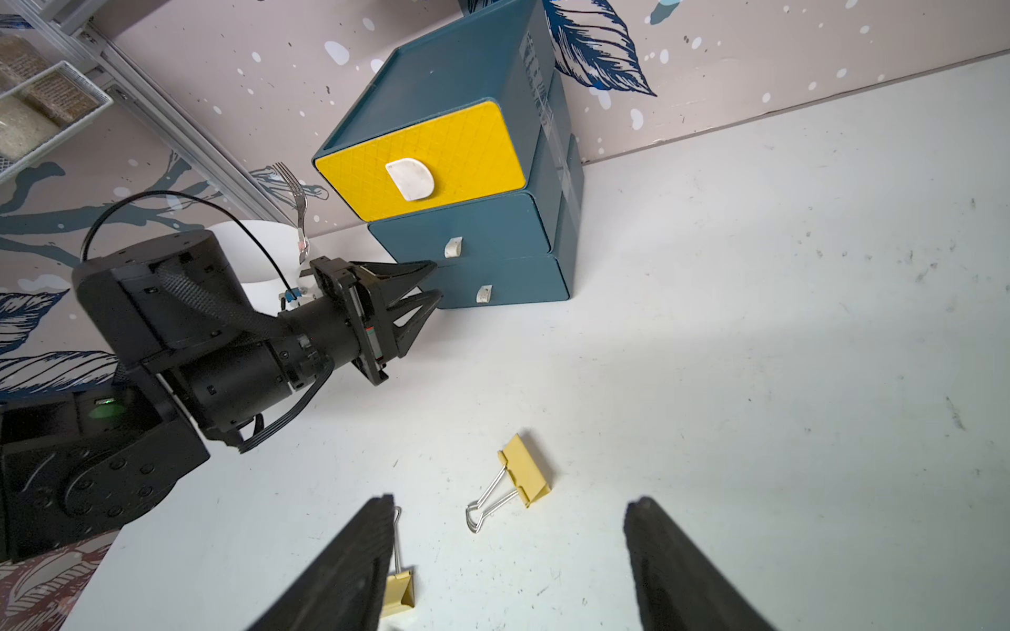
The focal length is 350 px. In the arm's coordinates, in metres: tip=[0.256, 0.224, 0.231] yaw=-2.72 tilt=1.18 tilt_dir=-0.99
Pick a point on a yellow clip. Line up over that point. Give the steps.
Yellow clip: pixel (521, 467)
Where the gripper would land: (618, 583)
Error right in the picture ≈ -0.067 m
Error up in the picture ≈ 0.077 m
Picture right, in the arm's axes = (cos(yaw), sin(yaw)) = (cos(-2.72), sin(-2.72)) = (-0.912, -0.409)
Picture up, in the arm's axes = (-sin(yaw), cos(yaw)) = (0.409, -0.912)
Move = error right · picture right + error up · picture up = -0.067 · (-0.912, -0.409) + 0.077 · (0.409, -0.912) = (0.093, -0.043) m
Target = tip + move = (0.256, 0.224) + (0.093, -0.043) = (0.349, 0.181) m
Distance to move = √(0.093² + (-0.043)²) = 0.102 m
Lined up before moving (within 0.02 m)? 0.102 ≥ 0.02, so no
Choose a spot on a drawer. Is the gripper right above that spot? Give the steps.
Drawer: pixel (443, 110)
Where the gripper would land: (618, 583)
Error right in the picture ≈ -0.049 m
Error up in the picture ≈ 0.252 m
Picture right, in the arm's axes = (cos(yaw), sin(yaw)) = (cos(-2.72), sin(-2.72)) = (-0.912, -0.409)
Picture up, in the arm's axes = (-sin(yaw), cos(yaw)) = (0.409, -0.912)
Move = error right · picture right + error up · picture up = -0.049 · (-0.912, -0.409) + 0.252 · (0.409, -0.912) = (0.148, -0.210) m
Target = tip + move = (0.256, 0.224) + (0.148, -0.210) = (0.404, 0.014) m
Distance to move = √(0.148² + (-0.210)²) = 0.257 m
Lined up (within 0.02 m)? 0.257 ≥ 0.02, so no
